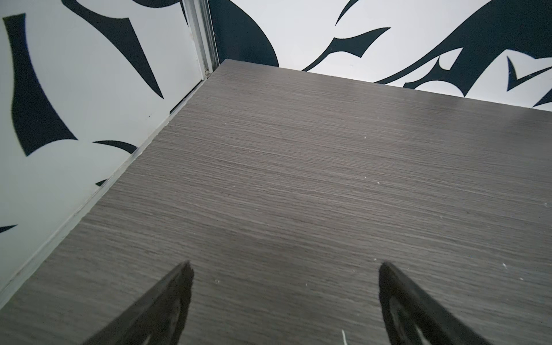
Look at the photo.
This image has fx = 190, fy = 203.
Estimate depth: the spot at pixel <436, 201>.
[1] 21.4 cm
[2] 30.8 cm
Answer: 1
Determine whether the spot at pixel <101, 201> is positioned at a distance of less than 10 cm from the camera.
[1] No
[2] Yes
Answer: 1
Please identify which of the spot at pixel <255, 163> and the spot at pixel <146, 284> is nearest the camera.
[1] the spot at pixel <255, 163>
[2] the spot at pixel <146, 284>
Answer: 2
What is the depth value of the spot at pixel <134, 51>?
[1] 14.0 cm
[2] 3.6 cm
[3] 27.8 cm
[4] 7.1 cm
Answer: 3
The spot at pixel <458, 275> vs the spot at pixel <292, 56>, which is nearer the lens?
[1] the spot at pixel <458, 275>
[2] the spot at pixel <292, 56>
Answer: 1
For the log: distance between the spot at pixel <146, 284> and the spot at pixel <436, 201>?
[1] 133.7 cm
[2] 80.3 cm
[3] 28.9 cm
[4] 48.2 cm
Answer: 3
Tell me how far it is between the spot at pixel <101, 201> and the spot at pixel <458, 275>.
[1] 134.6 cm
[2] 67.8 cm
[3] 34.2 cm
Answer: 3
